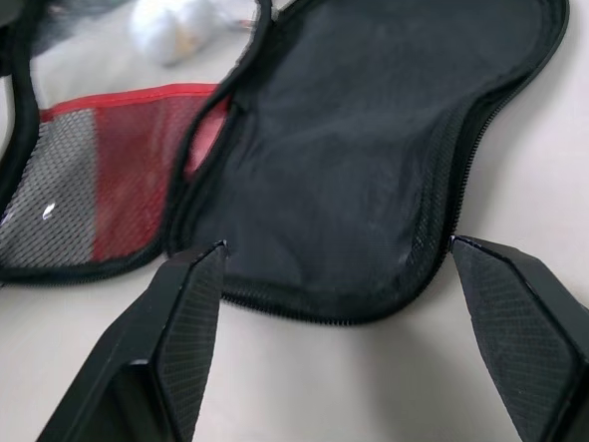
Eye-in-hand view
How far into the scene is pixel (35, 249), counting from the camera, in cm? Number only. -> 19.7
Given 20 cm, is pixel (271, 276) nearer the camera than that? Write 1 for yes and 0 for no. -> 1
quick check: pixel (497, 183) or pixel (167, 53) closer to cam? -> pixel (497, 183)
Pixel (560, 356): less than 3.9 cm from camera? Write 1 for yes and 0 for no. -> 0
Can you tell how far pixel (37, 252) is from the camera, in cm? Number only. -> 19.6
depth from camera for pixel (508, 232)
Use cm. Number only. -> 13.3
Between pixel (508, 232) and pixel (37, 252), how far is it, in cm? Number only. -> 21.1
